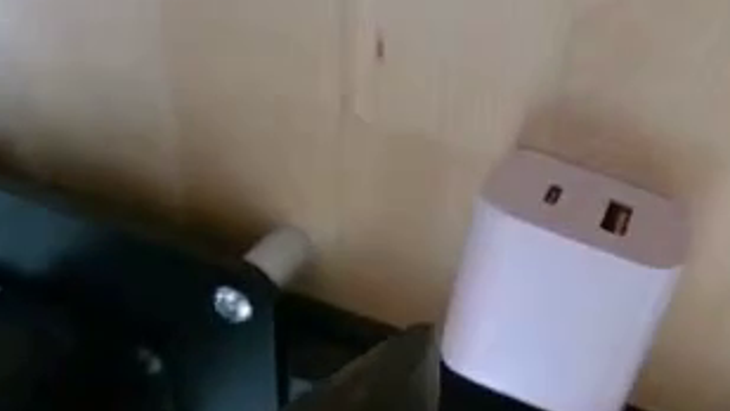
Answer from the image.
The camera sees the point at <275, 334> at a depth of 19 centimeters.
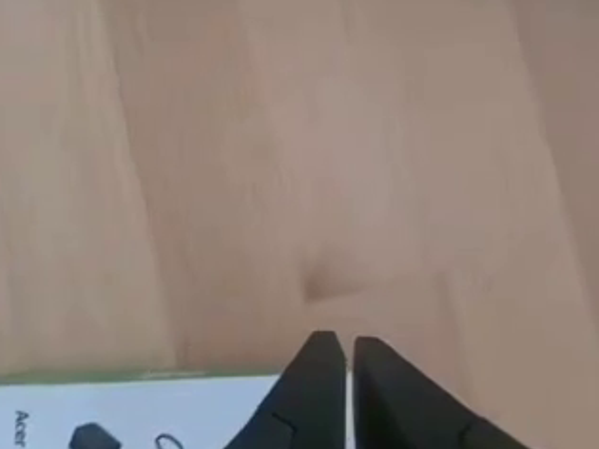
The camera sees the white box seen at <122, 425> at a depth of 19 centimeters.
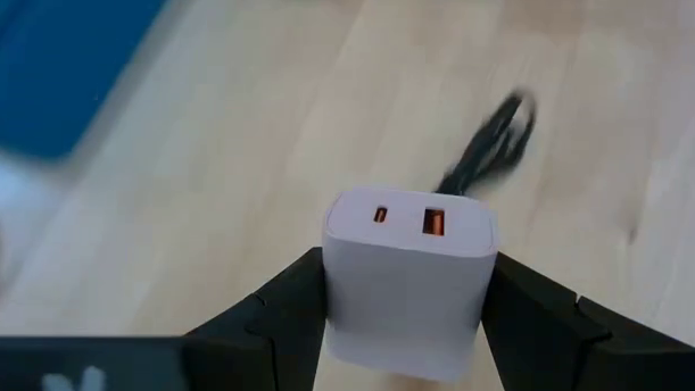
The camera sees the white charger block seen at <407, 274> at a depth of 8 centimeters.
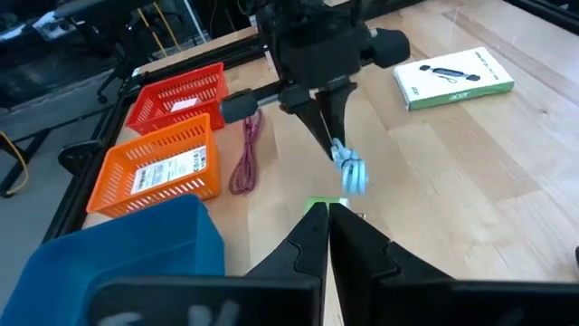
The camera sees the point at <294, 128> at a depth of 41 centimeters.
